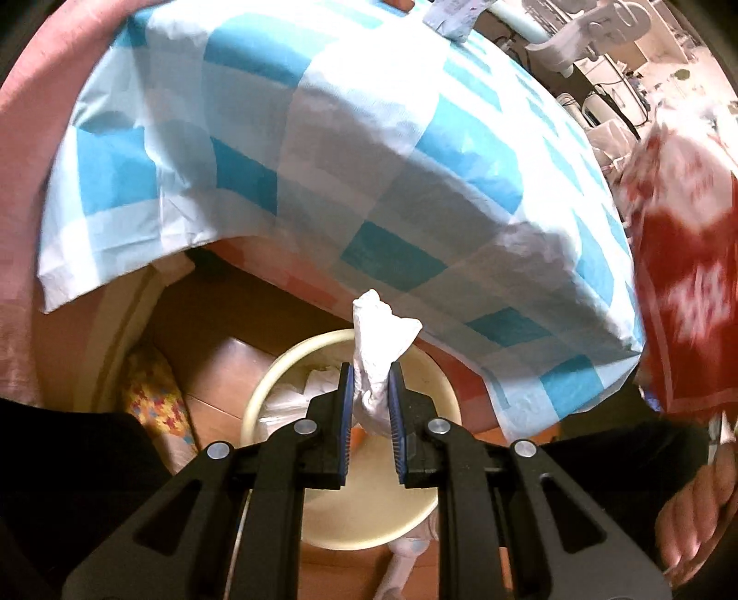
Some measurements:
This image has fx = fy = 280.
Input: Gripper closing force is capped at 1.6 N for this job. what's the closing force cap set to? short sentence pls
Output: The closing force is capped at 1.6 N.
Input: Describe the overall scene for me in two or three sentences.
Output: A black gripper holds a crumpled white tissue above a round cream bin on a brown floor. A table draped in a blue and white checked cloth fills the upper part of the view. On the right there's a blurry red package and part of a person's hand.
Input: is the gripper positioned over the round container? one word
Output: Yes
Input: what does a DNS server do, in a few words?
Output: Translates domain names into IP addresses
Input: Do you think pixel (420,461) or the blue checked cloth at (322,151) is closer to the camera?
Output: pixel (420,461)
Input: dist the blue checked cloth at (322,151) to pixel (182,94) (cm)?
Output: 9.8
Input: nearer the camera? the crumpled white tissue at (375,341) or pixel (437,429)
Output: pixel (437,429)
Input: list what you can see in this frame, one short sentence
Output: A black two-jaw gripper, white crumpled tissue, a round cream bin, a checked tablecloth, a red package with white markings, a hand and a tiled floor.
